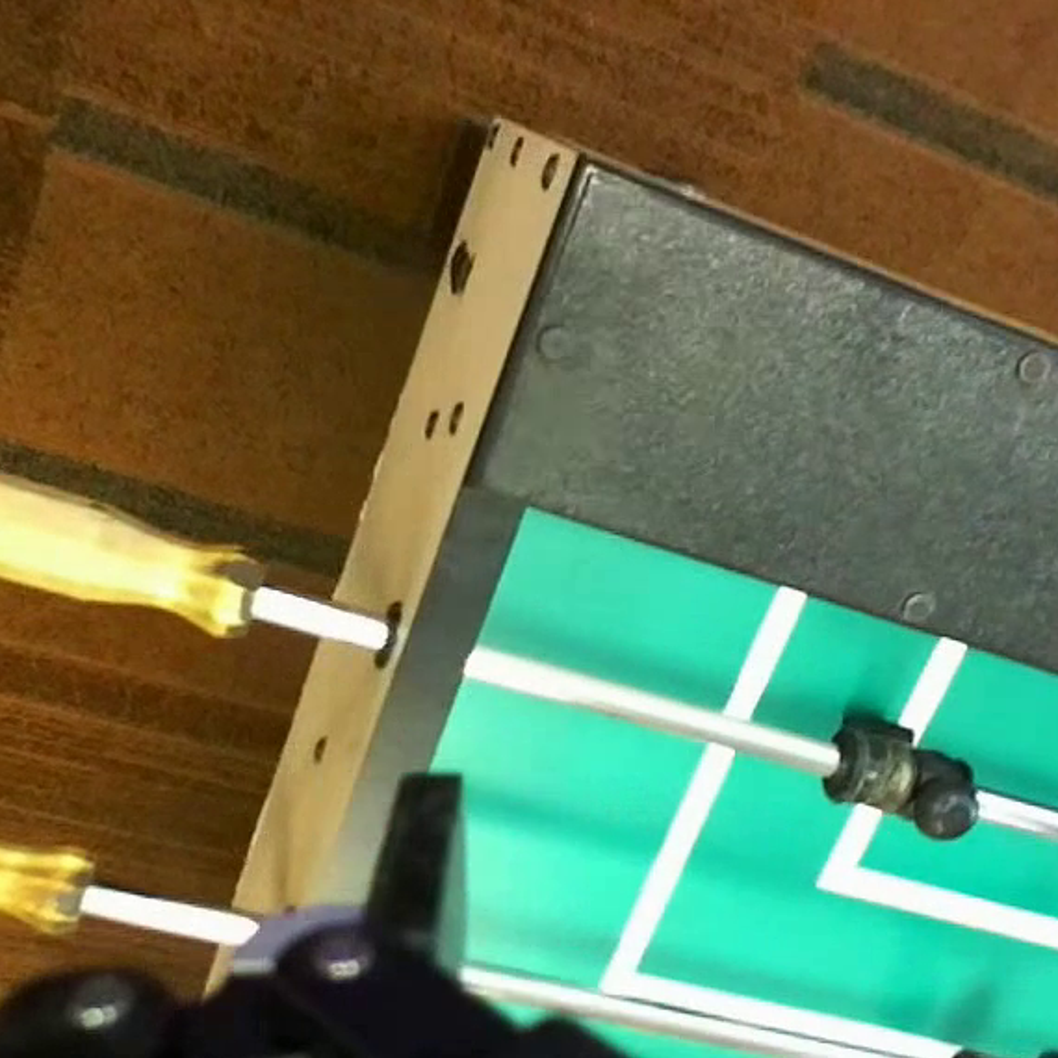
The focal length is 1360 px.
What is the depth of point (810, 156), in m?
1.35
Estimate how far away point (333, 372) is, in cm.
134.9
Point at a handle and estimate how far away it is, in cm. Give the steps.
Location: (4, 526)
Endpoints: (67, 596), (95, 501)
Apparent size = √((95 - 67)² + (596 - 501)²) = 99 px
Actual size ≈ 3.6 cm
Depth = focal length × actual size / apparent size = 1360 × 3.6 / 99 = 49.5 cm
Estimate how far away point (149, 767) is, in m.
1.51
